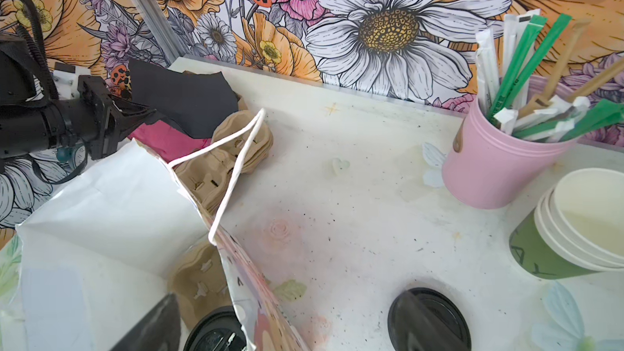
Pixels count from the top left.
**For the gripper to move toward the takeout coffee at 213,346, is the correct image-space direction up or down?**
down

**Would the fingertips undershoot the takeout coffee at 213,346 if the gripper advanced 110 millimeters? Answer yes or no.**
no

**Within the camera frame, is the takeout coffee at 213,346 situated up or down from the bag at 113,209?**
down

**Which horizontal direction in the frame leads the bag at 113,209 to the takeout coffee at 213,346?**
right

